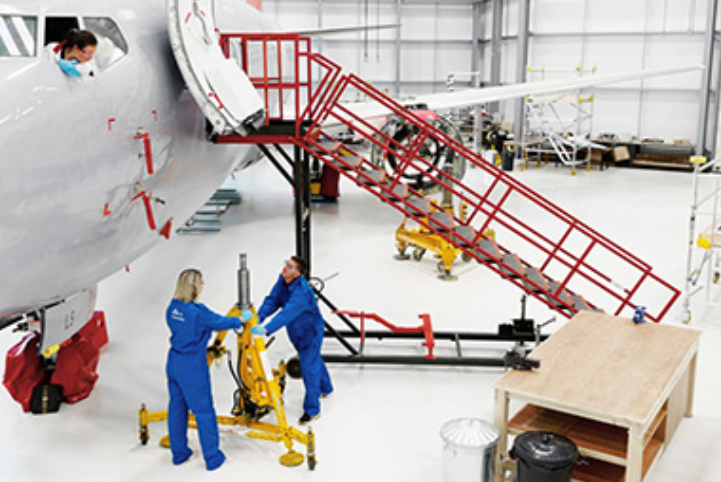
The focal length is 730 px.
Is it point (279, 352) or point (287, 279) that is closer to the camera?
point (287, 279)

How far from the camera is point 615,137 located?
1184 inches

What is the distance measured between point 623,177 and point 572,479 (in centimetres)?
2136

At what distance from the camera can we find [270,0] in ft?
120

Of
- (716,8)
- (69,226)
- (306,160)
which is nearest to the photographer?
(69,226)

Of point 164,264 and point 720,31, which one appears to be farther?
point 720,31

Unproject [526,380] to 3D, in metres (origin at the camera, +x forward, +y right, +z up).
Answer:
(7.18, 1.60, -1.34)

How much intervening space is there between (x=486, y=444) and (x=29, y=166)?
471 cm

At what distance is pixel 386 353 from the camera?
10.5 metres

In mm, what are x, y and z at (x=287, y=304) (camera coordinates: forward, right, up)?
(8003, -794, -683)

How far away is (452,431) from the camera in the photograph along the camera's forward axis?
703cm

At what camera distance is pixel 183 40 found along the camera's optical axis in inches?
296

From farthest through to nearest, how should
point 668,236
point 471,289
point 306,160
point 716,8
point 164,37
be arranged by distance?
point 716,8
point 668,236
point 471,289
point 306,160
point 164,37

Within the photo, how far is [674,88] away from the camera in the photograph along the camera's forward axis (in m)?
28.4

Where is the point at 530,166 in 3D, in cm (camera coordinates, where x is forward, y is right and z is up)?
(3022, 702, 312)

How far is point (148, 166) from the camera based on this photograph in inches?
299

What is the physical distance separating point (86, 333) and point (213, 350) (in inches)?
90.6

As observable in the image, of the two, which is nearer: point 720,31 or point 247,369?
point 247,369

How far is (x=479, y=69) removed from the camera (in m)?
36.9

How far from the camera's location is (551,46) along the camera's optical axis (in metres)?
31.0

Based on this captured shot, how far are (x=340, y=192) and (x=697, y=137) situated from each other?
46.1 ft

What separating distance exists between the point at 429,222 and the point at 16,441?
18.2 ft

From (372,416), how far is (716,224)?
7.84 m
